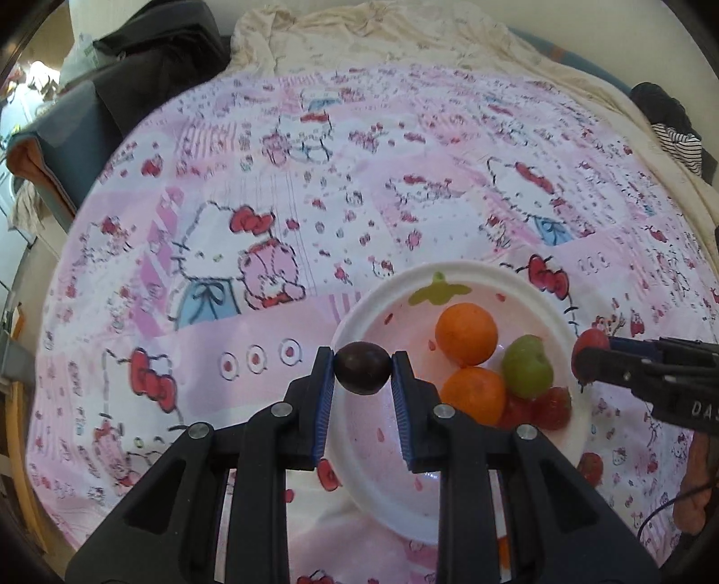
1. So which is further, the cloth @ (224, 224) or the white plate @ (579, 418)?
cloth
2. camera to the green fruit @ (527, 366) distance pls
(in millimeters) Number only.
139
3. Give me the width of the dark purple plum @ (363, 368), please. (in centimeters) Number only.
2.5
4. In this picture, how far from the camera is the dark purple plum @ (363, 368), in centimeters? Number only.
11.0
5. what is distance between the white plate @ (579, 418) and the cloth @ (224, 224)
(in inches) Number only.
13.2
